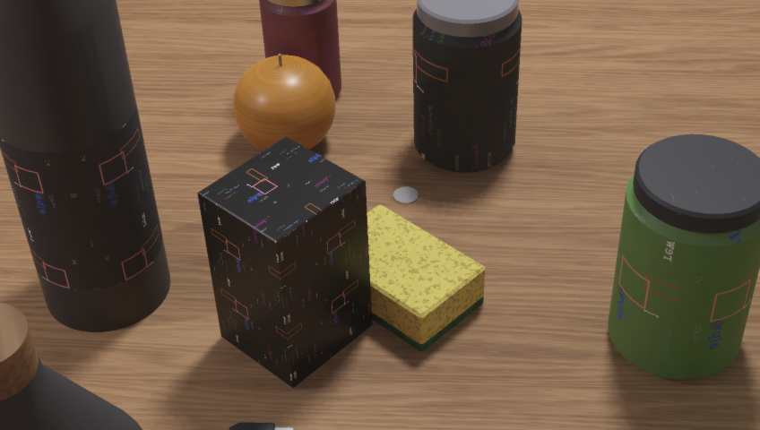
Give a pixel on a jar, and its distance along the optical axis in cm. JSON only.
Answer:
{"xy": [686, 256], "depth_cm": 69.2}

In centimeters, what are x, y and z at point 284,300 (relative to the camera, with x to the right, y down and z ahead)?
(-5.8, 5.2, 71.8)

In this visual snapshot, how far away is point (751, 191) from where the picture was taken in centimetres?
68.9

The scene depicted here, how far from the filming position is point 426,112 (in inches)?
35.74

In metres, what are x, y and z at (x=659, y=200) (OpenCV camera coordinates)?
(0.161, -0.009, 0.686)

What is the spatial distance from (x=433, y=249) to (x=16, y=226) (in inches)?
12.74

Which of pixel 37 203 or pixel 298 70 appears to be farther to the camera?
pixel 298 70

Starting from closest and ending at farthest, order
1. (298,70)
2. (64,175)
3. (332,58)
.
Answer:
(64,175) < (298,70) < (332,58)

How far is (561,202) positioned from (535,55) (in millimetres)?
206

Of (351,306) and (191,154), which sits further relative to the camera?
(191,154)

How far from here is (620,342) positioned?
771 mm

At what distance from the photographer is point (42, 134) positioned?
0.704 meters

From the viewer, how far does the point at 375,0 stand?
1140mm

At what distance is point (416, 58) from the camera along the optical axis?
35.07 inches

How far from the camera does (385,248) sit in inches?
32.19

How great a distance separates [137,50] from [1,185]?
208mm

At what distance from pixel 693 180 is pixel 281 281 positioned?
0.820 feet

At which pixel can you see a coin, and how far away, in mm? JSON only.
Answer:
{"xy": [405, 195], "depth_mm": 912}

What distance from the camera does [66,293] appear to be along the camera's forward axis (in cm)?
79.2
